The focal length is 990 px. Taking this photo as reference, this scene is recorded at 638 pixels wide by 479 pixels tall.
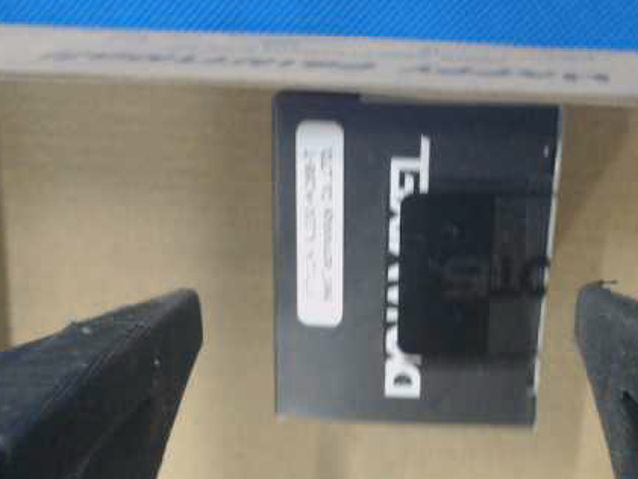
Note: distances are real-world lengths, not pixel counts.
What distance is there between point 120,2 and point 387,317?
94 mm

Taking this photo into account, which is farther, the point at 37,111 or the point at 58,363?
the point at 37,111

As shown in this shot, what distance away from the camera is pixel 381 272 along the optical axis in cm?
16.6

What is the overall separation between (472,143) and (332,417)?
0.054 m

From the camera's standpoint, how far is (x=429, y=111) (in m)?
0.158

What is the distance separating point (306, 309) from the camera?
17.0cm

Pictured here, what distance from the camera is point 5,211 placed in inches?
8.99

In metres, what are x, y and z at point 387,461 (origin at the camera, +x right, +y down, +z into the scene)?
(0.017, 0.054, 0.237)

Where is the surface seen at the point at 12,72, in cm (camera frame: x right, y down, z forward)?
(-4.6, -2.5, 15.3)

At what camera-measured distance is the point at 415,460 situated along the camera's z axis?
0.774 feet

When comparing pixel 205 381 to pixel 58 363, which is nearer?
pixel 58 363

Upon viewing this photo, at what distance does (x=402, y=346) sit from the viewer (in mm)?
169

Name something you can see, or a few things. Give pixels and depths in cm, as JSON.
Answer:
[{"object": "box", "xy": [414, 256], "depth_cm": 16.5}]

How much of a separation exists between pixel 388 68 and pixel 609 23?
65mm

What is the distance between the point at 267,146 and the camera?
21.7cm

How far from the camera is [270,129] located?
0.216 metres

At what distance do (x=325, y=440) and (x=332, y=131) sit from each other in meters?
0.101
